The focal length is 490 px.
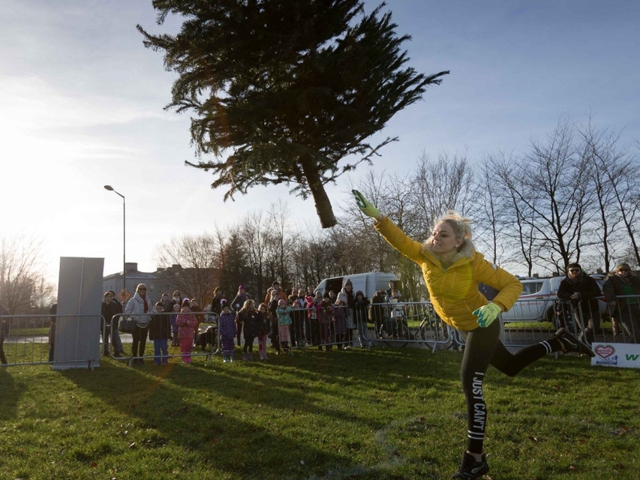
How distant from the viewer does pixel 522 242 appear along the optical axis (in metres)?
35.2

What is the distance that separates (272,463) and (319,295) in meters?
22.9

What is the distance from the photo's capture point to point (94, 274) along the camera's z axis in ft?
37.2

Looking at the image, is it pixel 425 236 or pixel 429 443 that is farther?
pixel 425 236

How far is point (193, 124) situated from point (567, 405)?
9013mm

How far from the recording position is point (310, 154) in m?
10.5

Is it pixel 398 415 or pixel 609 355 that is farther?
pixel 609 355

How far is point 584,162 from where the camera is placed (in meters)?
32.0

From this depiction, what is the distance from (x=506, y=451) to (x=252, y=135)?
27.0ft

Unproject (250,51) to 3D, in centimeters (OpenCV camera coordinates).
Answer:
(-159, -431, 1103)

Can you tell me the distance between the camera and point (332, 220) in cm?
1109

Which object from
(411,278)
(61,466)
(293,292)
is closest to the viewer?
(61,466)

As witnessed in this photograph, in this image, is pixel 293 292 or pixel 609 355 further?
pixel 293 292

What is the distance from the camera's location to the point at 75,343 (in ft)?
35.6

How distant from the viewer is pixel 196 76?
11123 millimetres

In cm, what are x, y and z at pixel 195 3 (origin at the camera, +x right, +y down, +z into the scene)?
(-284, -539, 1087)

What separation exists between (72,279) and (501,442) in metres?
9.80

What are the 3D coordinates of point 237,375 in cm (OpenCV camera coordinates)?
(-169, 276, 988)

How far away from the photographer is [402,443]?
4.94m

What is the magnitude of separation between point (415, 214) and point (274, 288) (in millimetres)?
18309

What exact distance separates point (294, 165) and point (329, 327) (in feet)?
18.4

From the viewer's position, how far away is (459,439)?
16.5 ft

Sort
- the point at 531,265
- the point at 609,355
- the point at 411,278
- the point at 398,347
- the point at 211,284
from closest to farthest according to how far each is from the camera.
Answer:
the point at 609,355, the point at 398,347, the point at 411,278, the point at 531,265, the point at 211,284
